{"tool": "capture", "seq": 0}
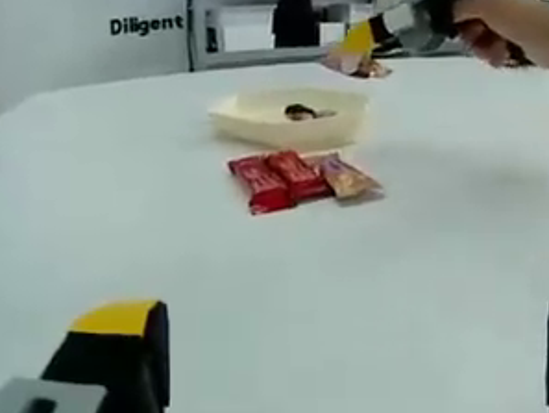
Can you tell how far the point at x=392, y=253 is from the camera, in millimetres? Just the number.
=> 263
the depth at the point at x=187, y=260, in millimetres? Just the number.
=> 273
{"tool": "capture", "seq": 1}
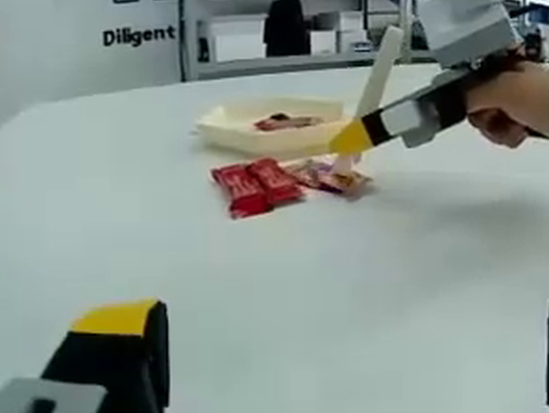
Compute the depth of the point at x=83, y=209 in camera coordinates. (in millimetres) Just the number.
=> 382
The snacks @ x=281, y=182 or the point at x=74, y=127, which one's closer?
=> snacks @ x=281, y=182
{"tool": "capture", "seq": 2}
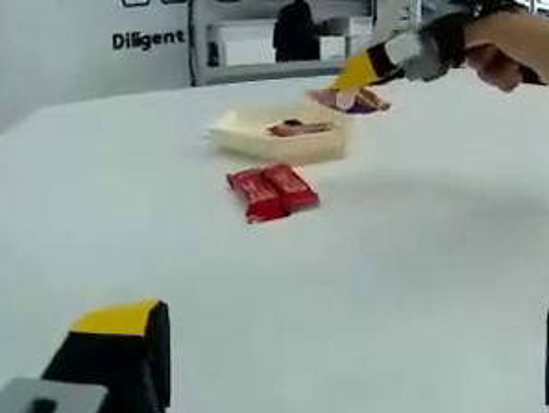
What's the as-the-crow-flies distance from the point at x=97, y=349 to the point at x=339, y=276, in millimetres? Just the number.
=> 204
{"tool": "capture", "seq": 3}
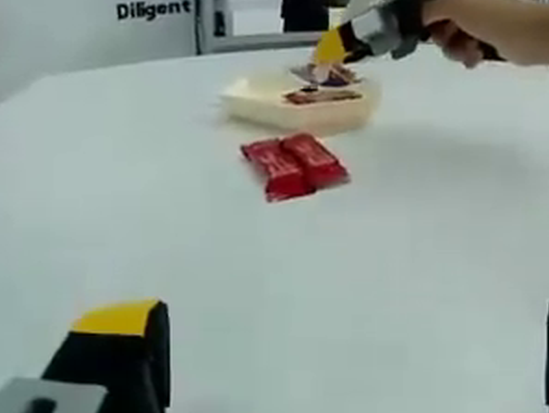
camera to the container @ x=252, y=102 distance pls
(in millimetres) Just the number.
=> 464
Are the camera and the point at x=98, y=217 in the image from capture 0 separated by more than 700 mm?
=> no
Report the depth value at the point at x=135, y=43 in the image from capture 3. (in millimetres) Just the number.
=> 2303
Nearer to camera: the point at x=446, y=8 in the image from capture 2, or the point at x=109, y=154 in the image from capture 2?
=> point at x=446, y=8 in the image from capture 2
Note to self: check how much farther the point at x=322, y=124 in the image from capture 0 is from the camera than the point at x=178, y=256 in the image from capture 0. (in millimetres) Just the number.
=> 164
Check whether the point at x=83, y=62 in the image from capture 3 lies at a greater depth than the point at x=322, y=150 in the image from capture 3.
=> yes
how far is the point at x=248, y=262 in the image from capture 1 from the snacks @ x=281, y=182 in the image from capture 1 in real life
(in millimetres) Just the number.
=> 110
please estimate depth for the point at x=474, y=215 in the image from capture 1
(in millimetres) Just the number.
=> 312
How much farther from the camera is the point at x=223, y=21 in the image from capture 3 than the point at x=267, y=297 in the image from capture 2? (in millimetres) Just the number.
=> 1777
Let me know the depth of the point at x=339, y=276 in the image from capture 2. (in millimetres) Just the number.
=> 273
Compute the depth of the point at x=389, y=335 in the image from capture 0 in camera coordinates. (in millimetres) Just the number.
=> 194
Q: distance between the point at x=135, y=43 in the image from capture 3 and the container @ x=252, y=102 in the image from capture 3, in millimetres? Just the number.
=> 2242
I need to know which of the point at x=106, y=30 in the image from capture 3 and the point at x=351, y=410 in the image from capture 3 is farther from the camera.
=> point at x=106, y=30 in the image from capture 3
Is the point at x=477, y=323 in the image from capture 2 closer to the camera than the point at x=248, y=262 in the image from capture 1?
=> yes
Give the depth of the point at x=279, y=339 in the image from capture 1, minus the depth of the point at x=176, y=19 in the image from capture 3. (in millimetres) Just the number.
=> -2086
